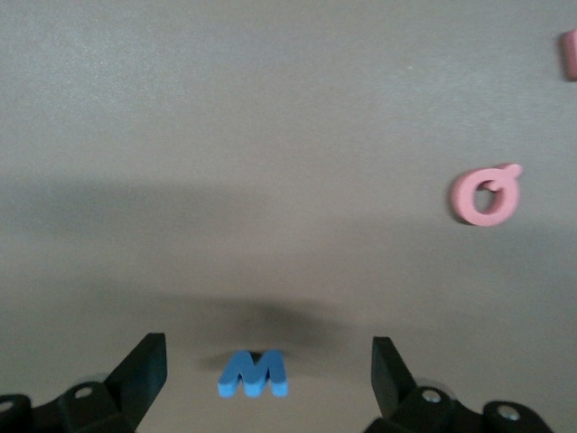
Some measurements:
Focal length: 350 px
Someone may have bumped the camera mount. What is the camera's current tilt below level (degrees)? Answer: Approximately 79 deg.
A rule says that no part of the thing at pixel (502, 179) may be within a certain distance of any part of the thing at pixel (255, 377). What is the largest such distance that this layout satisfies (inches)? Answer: Approximately 5.0 inches.
